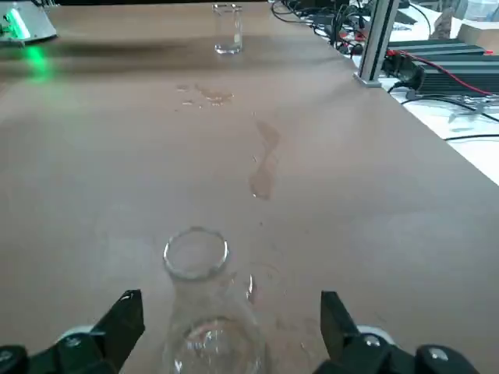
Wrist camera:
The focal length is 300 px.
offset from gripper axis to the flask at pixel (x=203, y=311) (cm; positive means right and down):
-4, 8
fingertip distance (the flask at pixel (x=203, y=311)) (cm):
15
